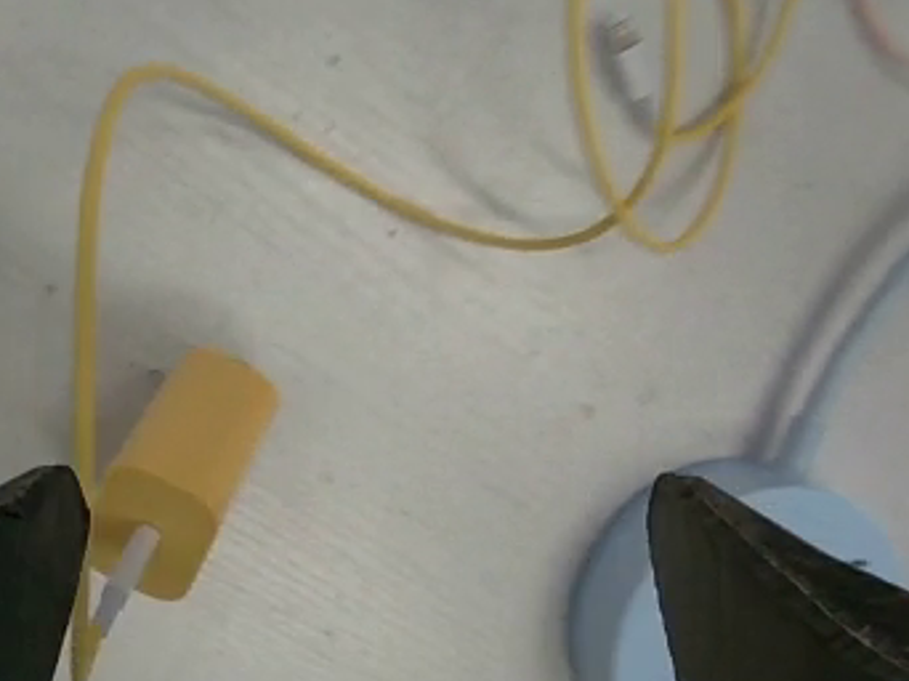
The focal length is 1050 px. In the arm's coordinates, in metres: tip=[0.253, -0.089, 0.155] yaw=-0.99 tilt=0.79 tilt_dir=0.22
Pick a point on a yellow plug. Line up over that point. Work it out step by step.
Yellow plug: pixel (174, 477)
Going straight down, the gripper lands at: (231, 385)
Error right in the picture ~ -0.016 m
Error up in the picture ~ -0.016 m
Picture right, in the arm's axes = (cos(yaw), sin(yaw)) = (cos(-0.99), sin(-0.99)) = (0.549, -0.836)
Picture up, in the arm's axes = (-sin(yaw), cos(yaw)) = (0.836, 0.549)
Move = error right * picture right + error up * picture up = -0.016 * (0.549, -0.836) + (-0.016) * (0.836, 0.549) = (-0.022, 0.005) m
Goal = tip + move = (0.253, -0.089) + (-0.022, 0.005) = (0.231, -0.084) m
Length of the move = sqrt((-0.022)**2 + 0.005**2) = 0.023 m
Lined up before moving (within 0.02 m)? 0.023 >= 0.02, so no
